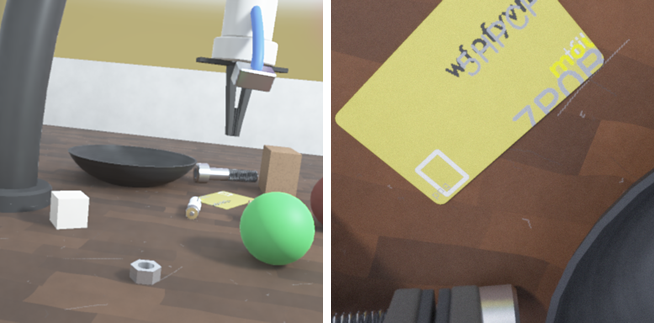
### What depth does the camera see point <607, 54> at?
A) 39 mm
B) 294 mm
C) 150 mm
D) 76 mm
C

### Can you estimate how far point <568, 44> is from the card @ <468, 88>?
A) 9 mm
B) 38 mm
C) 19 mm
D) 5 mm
B

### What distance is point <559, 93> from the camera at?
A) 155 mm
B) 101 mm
A

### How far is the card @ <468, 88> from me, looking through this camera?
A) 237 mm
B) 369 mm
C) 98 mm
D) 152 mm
D

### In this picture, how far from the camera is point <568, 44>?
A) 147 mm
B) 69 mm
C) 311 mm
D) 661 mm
A

